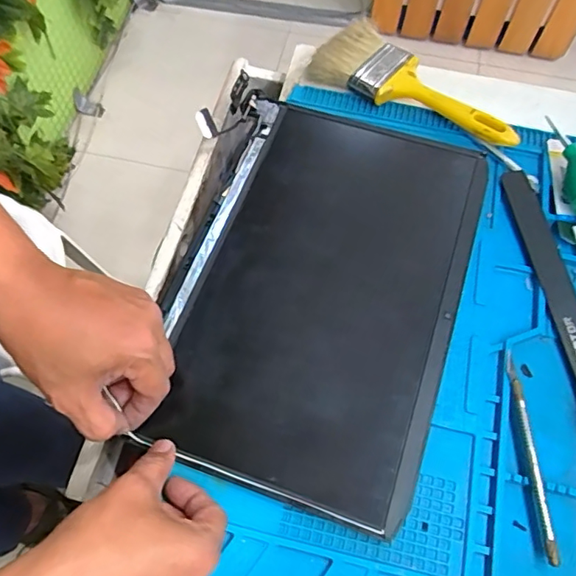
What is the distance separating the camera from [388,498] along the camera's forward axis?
0.374m

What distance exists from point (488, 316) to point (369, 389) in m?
0.126

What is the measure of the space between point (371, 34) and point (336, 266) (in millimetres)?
279

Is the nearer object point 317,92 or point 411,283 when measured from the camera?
point 411,283

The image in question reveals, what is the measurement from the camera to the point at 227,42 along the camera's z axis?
1736 millimetres

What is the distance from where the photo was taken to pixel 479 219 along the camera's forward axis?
470 mm

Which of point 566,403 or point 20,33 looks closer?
point 566,403

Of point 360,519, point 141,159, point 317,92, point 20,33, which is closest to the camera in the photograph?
point 360,519

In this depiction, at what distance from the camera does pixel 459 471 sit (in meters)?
0.394

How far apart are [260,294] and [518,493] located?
0.821 feet

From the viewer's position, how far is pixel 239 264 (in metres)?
0.458

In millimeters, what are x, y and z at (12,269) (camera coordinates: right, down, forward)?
(-171, -12, 324)

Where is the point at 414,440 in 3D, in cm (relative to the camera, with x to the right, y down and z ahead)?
(9.5, 11.5, 39.4)

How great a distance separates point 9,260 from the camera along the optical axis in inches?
12.84

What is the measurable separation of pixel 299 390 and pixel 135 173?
1211mm

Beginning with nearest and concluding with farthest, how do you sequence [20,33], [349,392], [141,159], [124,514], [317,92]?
[124,514] < [349,392] < [317,92] < [20,33] < [141,159]

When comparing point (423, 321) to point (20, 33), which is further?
point (20, 33)

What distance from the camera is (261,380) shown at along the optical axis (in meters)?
0.419

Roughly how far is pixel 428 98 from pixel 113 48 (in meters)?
1.440

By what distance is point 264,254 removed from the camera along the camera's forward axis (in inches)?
18.33

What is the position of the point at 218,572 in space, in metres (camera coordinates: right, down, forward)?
(-0.048, 0.197, 0.361)

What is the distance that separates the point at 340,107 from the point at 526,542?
0.428 metres

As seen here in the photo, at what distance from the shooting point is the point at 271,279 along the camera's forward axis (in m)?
0.454
